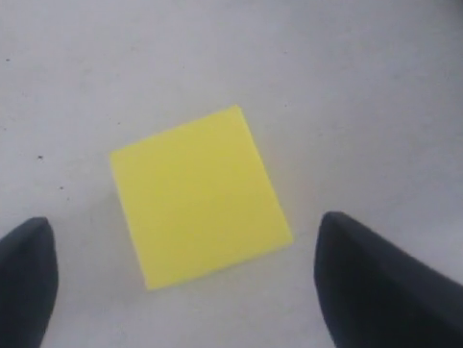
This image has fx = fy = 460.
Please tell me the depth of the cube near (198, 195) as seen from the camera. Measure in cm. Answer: It's about 18.7 cm away.
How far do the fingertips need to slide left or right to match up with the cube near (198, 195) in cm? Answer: 0.9 cm right, roughly.
